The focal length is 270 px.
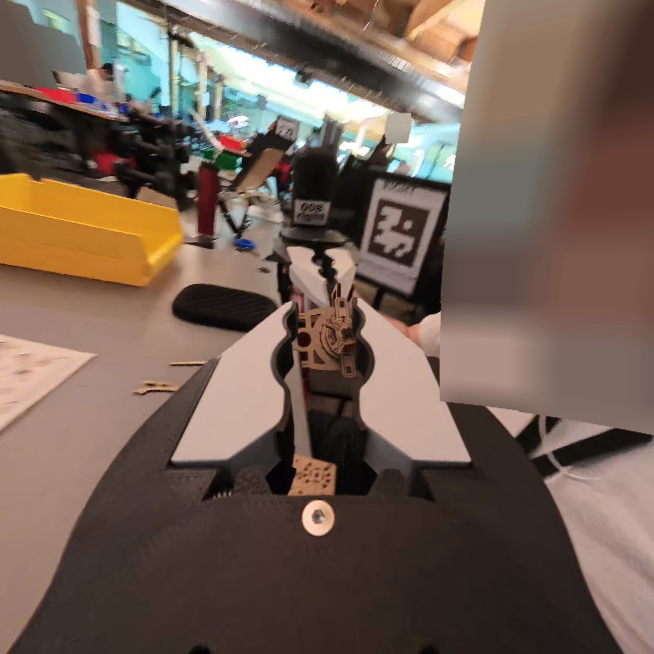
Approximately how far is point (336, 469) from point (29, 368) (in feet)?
1.223

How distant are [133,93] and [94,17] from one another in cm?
90.9

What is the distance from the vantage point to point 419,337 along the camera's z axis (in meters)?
0.455

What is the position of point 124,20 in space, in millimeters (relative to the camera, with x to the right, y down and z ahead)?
(-3369, -5101, 4573)

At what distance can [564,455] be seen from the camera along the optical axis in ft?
0.725

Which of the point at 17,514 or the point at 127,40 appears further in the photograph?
the point at 127,40

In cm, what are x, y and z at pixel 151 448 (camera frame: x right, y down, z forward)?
(-4.3, 2.9, 6.7)

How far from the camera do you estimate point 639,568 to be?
17.4 centimetres

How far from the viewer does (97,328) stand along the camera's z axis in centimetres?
39.3

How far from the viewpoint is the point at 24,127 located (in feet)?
11.359

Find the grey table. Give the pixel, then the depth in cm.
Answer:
(106, 336), 38.5 cm

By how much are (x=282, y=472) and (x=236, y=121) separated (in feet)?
20.267

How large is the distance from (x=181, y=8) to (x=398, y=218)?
21.208 feet

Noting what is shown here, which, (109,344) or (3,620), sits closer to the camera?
(3,620)

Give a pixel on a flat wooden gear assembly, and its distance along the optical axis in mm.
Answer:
(325,339), 171 mm

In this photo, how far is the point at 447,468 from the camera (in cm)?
6.2

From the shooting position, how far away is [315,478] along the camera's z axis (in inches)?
11.57

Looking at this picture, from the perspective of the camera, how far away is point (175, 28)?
4831mm

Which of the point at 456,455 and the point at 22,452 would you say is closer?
the point at 456,455
